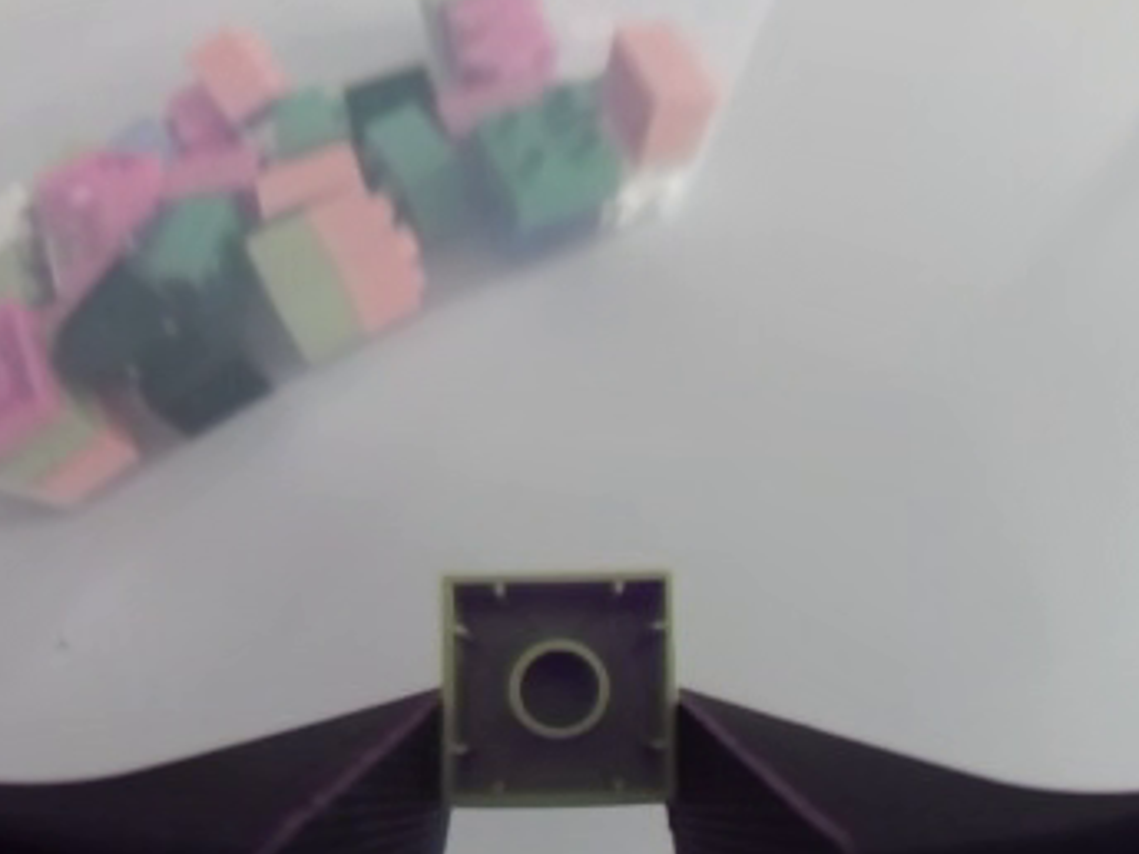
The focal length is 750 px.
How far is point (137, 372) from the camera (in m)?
0.163
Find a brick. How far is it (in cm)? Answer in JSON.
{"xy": [561, 633], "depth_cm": 10.2}
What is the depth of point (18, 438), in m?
0.153
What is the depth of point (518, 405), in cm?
21.2
